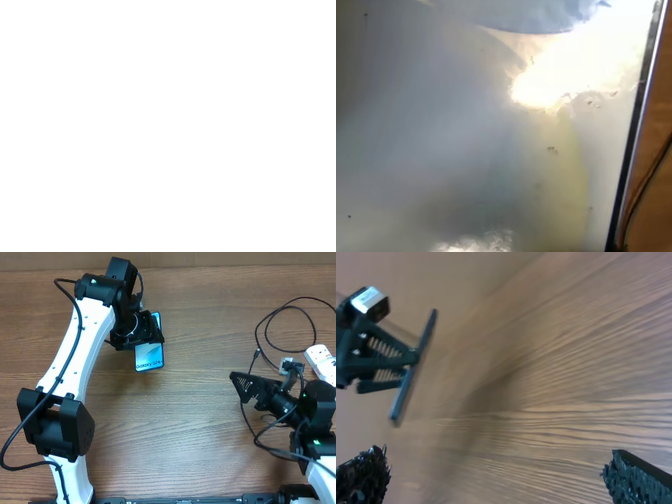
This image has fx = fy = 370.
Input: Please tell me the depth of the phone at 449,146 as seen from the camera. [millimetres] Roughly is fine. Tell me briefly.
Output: 76 millimetres or so.
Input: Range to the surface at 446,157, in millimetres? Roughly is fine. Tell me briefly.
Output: 76 millimetres.
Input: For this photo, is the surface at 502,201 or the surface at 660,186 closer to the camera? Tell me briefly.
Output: It's the surface at 502,201.
